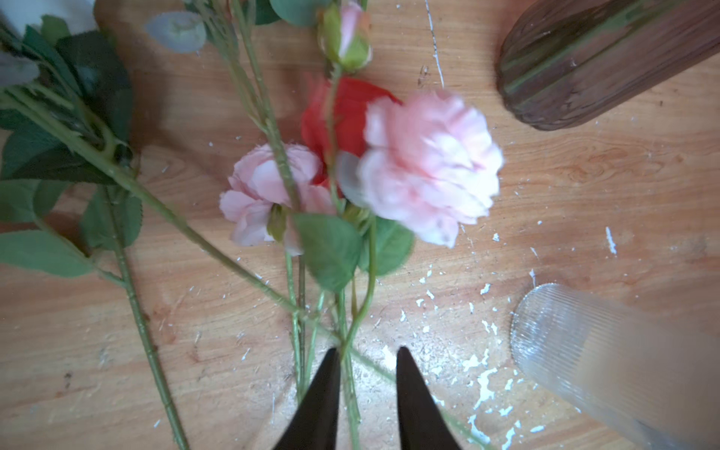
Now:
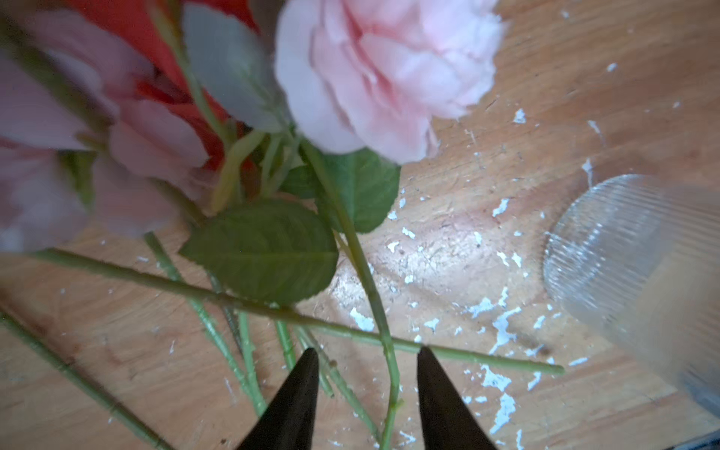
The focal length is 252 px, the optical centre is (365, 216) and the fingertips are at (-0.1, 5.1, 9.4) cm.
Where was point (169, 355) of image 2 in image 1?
[240, 361]
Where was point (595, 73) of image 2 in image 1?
[532, 223]
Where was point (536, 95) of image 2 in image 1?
[504, 228]
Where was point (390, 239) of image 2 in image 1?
[418, 296]
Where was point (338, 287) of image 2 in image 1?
[379, 325]
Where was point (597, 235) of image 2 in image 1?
[541, 318]
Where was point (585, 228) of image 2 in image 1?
[534, 313]
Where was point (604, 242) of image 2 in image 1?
[546, 323]
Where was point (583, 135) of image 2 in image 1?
[529, 255]
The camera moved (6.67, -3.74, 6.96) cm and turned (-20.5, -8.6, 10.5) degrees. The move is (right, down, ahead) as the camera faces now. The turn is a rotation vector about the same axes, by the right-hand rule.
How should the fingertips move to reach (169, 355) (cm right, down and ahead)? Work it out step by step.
Match in image 1: (240, 361)
Lens distortion: small
Without the rotation = (240, 361) rotated by (20.5, 8.6, -10.5) degrees = (312, 267)
Parallax in x = 312 - 169 = 143 px
Pixels from centre = 312 - 365 = -53 px
Depth = (focal length × move right - pixels from centre × move ahead) / parallax = (252 × 6.67 - (-53) × 6.96) / 143 = (1680.84 - (-368.88)) / 143 = 2049.72 / 143 = 14.3 cm
Right of the camera ≈ -11.2 cm
Down from the camera ≈ 7.4 cm
From the fingertips = (right, down, depth) - fingertips = (-11.2, 7.4, 14.3) - (-0.1, 5.1, 9.4) = (-11.1, 2.3, 4.9) cm
Between the fingers? no
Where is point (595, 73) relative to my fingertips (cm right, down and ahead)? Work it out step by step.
Match in image 1: (532, 223)
Lens distortion: small
Without the rotation = (532, 223) rotated by (20.5, 8.6, -10.5) degrees = (600, 82)
Parallax in y = 82 - 73 = 9 px, too small to triangulate
Depth ≈ 12.7 cm
Right of the camera ≈ 11.6 cm
Down from the camera ≈ -6.8 cm
From the fingertips = (right, down, depth) - fingertips = (11.6, -6.8, 12.7) - (-0.1, 5.1, 9.4) = (11.7, -11.9, 3.3) cm
Between the fingers? no
